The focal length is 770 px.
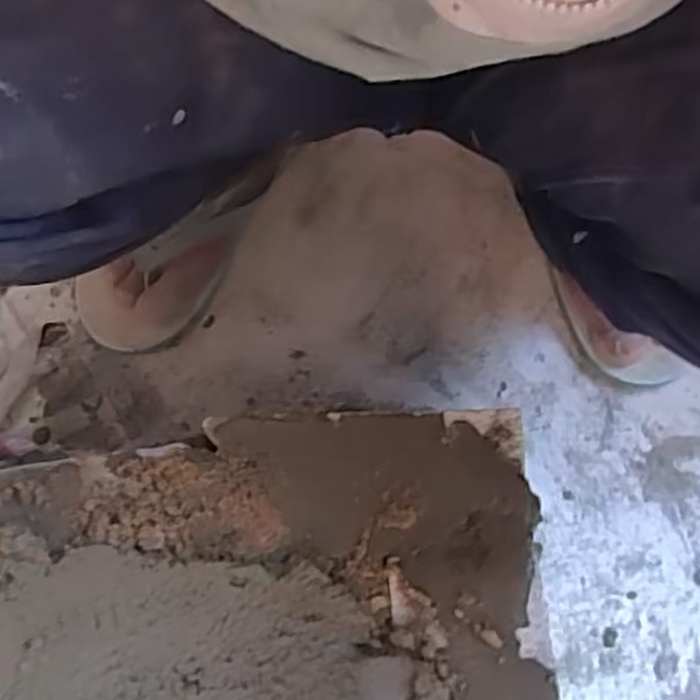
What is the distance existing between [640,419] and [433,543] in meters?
0.25

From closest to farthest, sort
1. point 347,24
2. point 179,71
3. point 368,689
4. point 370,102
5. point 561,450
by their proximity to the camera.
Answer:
point 347,24
point 179,71
point 368,689
point 370,102
point 561,450

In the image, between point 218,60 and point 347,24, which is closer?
point 347,24

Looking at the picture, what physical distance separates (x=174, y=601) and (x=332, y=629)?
7.8cm

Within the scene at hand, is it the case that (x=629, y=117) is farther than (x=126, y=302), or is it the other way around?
(x=126, y=302)

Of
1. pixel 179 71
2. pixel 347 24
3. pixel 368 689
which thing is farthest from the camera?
pixel 368 689

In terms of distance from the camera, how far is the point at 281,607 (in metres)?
0.37

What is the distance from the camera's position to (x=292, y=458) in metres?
0.40

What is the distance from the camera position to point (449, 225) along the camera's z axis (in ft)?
2.05

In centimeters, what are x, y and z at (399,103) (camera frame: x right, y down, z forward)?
(2.8, -14.5, 45.1)

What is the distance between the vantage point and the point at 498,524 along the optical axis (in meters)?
0.39

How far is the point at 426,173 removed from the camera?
642 millimetres

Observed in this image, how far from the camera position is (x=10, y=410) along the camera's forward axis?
1.873 ft

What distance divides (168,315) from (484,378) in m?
0.24

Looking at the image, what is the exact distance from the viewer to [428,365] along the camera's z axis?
58.7 centimetres

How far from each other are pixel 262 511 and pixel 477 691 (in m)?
0.13

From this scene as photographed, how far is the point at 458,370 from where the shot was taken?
1.923 ft

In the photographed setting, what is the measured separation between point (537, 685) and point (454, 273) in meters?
0.33

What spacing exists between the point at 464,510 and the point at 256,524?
0.343 ft

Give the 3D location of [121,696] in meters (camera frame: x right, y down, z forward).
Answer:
(-0.108, 0.162, 0.355)

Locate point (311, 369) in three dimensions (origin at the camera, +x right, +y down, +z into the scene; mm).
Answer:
(-31, 15, 588)

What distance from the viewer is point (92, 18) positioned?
0.28m

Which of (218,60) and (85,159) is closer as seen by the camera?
(85,159)
